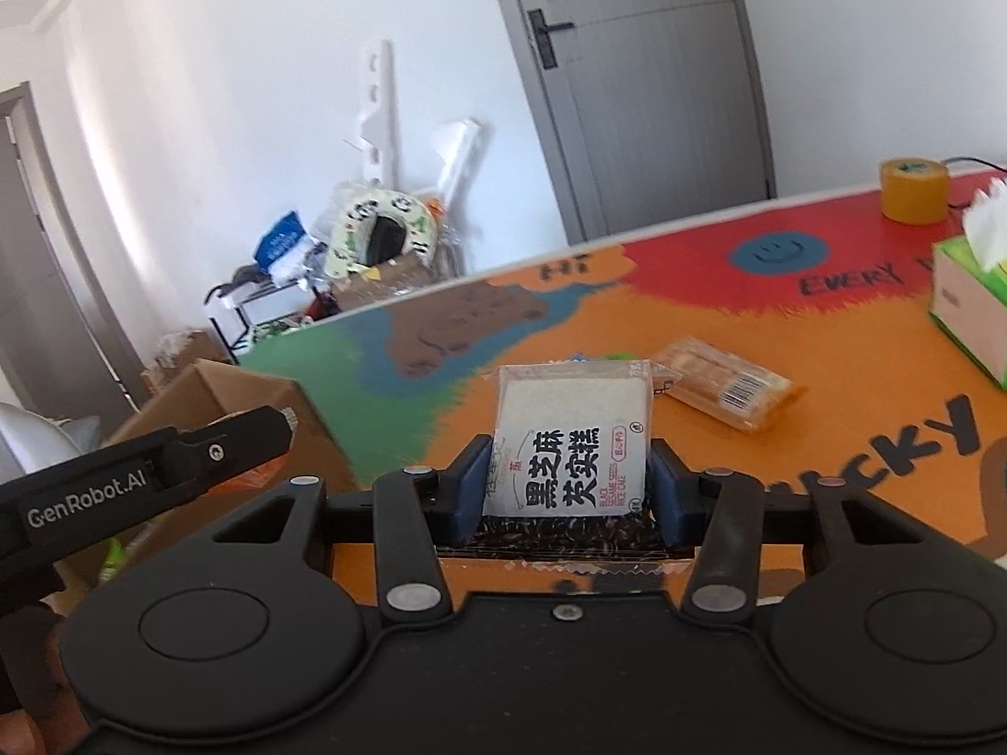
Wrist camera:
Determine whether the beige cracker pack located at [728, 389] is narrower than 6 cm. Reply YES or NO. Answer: YES
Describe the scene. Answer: A black two-jawed gripper is above a brightly painted table with lettering and a smiley face. Another wrapped snack, a roll of tape and a tissue box are on the table, with a cardboard box to the left. Behind it are white walls, a grey door and a pile of assorted items.
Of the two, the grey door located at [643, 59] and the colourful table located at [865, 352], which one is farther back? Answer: the grey door
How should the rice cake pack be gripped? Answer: Gently, by its sides, without crushing it
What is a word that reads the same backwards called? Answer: A palindrome
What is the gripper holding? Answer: A packaged black sesame rice cake
